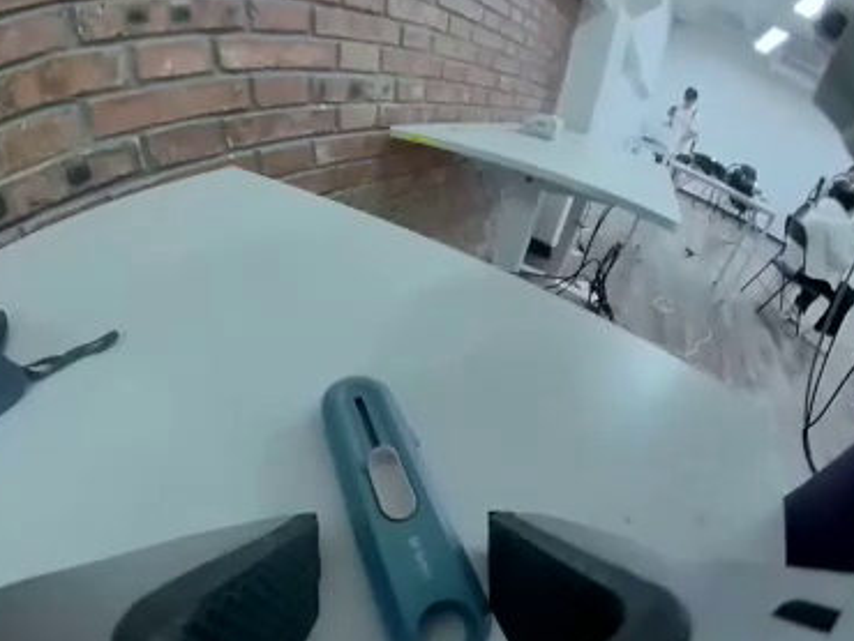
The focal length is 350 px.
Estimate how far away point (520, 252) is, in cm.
74.8
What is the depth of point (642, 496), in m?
0.120
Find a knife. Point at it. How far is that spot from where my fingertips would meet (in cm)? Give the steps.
Where the fingertips would meet: pixel (421, 509), depth ≈ 11.0 cm
Knife: pixel (395, 515), depth ≈ 9.5 cm
Forward = object depth - fingertip depth = 9.5 - 11.0 = -1.5 cm
Right of the fingertips ≈ -0.9 cm
Down from the fingertips ≈ -0.5 cm
Distance = √(forward² + right² + down²) = √((-1.5)² + (-0.9)² + (-0.5)²) = 1.8 cm
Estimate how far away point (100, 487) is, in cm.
9.9
